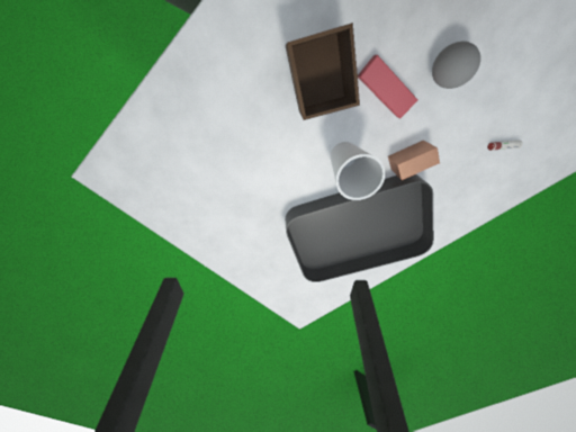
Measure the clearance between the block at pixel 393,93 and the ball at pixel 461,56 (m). 0.03
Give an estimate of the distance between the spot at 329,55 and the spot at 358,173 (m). 0.18
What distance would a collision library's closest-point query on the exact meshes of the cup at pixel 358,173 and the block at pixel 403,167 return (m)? 0.05
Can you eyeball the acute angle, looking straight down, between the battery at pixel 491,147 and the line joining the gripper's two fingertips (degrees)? 4
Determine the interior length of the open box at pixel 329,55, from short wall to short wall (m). 0.08
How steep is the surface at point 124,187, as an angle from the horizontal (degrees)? 0
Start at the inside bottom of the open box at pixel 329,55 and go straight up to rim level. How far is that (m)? 0.07
